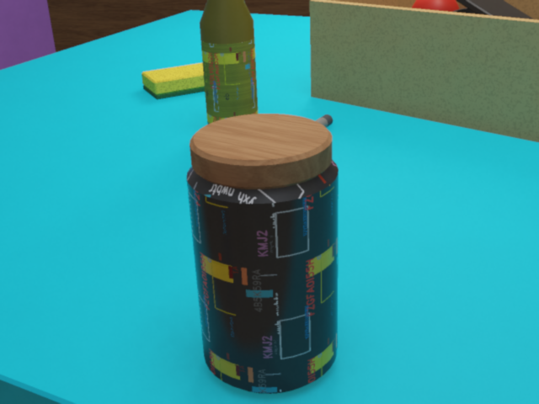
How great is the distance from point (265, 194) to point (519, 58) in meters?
0.464

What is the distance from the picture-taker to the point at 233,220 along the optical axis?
32.9 centimetres

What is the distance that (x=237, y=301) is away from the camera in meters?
0.349

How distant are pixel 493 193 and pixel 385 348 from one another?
24.7 centimetres

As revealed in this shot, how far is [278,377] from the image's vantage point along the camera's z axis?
36.7 cm

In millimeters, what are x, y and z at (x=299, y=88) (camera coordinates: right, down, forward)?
(40, -151, 915)

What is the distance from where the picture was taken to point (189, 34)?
1258mm

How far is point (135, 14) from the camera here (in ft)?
14.747

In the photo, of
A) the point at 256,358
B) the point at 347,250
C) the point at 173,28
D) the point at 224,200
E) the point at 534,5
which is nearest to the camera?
the point at 224,200

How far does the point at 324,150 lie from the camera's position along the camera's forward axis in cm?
33.3

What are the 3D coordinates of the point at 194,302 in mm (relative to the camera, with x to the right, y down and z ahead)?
(-50, 68, 463)

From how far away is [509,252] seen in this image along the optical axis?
0.508 meters

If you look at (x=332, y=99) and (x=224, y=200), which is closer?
(x=224, y=200)

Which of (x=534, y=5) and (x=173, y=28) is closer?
(x=534, y=5)

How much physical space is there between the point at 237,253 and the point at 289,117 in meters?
0.084

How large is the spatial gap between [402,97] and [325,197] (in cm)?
48.6

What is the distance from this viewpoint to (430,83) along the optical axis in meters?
0.762
